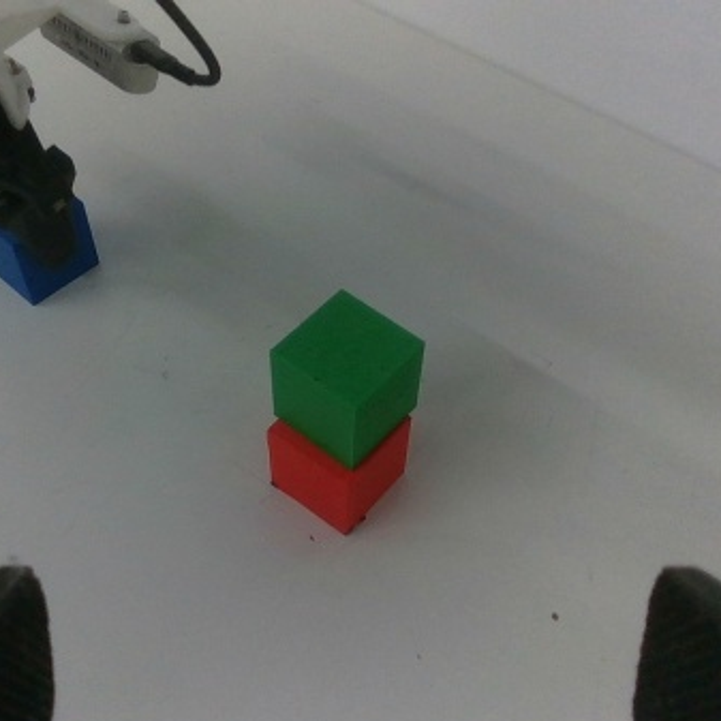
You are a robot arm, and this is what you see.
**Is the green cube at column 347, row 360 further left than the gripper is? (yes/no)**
No

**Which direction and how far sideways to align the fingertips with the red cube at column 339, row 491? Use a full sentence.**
Centering the tool tip on the red cube at column 339, row 491 calls for a sideways translation of 15 mm to the right.

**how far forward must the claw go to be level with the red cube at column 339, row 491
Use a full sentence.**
The forward offset of the red cube at column 339, row 491 from the gripper's fingertips along the gripper's axis is 304 mm.

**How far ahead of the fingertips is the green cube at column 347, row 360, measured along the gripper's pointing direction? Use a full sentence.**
The fingertips would draw level with the green cube at column 347, row 360 after a forward move of 287 mm.

